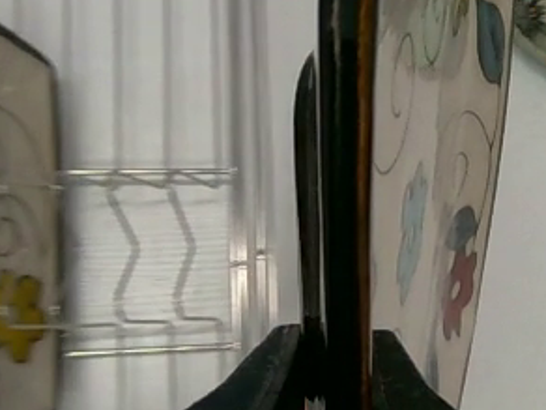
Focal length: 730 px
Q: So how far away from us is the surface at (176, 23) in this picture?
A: 50.7 centimeters
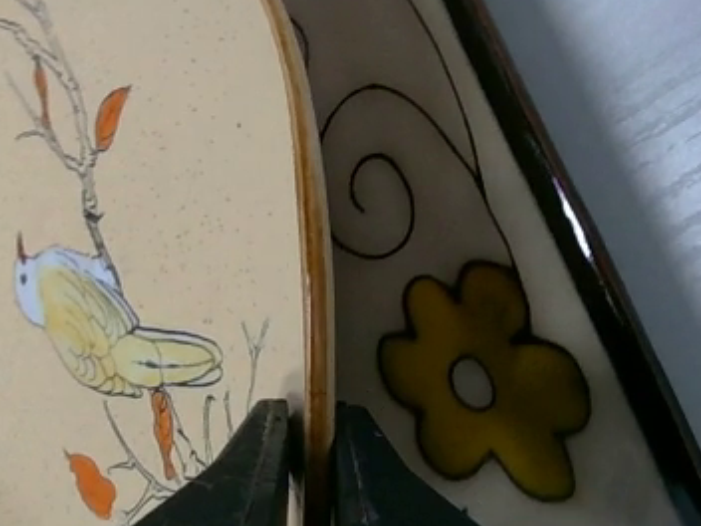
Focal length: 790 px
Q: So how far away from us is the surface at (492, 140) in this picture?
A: 14.2 centimeters
